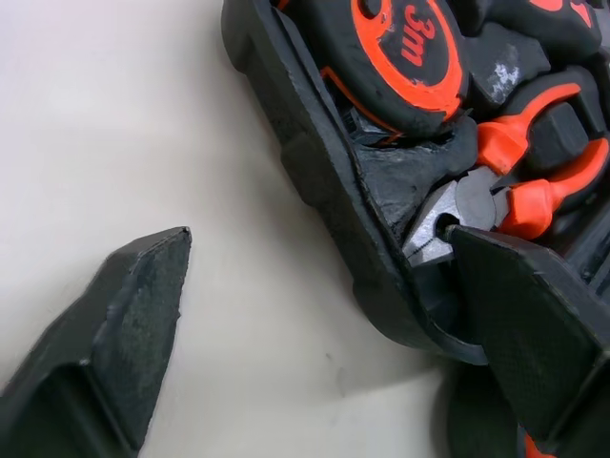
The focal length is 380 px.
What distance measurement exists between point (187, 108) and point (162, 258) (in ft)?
0.19

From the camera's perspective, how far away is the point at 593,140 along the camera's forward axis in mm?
184

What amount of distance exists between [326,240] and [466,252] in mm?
47

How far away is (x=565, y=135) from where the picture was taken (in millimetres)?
171

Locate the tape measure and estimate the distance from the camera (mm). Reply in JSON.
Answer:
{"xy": [404, 56], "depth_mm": 117}

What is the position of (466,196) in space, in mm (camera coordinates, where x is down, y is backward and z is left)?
(-12, -133, -58)

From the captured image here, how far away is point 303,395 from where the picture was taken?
116 millimetres

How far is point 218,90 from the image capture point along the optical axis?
120mm

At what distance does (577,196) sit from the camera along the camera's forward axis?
165mm

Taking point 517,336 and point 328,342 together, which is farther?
point 328,342

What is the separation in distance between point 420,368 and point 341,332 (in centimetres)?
3.5

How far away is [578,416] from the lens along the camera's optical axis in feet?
0.20

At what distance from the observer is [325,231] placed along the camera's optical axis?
126 millimetres

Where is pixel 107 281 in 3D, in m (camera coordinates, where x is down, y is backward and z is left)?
(0.009, -0.066, 0.035)

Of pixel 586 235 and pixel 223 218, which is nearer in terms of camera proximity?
pixel 223 218

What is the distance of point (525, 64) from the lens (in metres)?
0.17

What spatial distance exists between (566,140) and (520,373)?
0.475 ft

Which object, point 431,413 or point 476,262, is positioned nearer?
point 476,262
